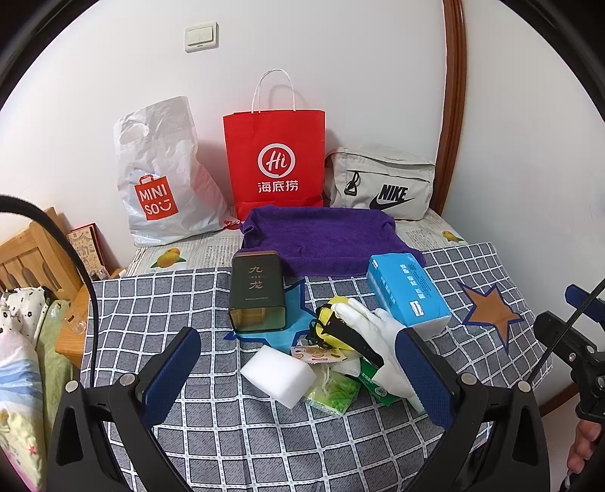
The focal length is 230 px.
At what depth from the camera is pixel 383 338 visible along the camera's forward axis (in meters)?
0.273

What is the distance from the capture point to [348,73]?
0.490m

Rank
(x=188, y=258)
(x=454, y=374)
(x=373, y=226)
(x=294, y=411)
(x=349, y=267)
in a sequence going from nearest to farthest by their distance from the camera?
1. (x=454, y=374)
2. (x=294, y=411)
3. (x=349, y=267)
4. (x=188, y=258)
5. (x=373, y=226)

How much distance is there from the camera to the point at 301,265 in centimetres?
41.8

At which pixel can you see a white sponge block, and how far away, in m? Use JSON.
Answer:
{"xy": [278, 372], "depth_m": 0.238}

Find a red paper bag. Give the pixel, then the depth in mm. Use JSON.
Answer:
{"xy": [274, 159], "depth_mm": 496}

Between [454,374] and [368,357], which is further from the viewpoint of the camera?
[368,357]

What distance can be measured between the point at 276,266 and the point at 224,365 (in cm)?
17.0

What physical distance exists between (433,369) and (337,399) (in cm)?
21.0

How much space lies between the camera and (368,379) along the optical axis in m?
0.252

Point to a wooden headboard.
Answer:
(26, 257)

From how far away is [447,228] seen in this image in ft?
1.997

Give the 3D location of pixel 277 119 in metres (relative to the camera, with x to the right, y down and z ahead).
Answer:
(-0.046, -0.314, 0.437)

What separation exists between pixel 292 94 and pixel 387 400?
2.281 ft

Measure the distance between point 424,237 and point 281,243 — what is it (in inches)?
14.97

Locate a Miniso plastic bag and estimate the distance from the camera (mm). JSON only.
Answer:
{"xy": [162, 178], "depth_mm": 385}

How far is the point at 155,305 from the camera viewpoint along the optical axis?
36.1 centimetres

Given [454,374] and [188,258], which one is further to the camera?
[188,258]

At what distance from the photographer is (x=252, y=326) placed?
1.082ft

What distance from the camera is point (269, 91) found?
0.495 m

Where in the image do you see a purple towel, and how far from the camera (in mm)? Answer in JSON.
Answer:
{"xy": [321, 238], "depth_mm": 522}

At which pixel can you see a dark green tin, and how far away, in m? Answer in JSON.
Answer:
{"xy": [257, 293], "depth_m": 0.319}

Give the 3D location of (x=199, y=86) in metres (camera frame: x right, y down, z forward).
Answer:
(-0.264, -0.467, 0.441)
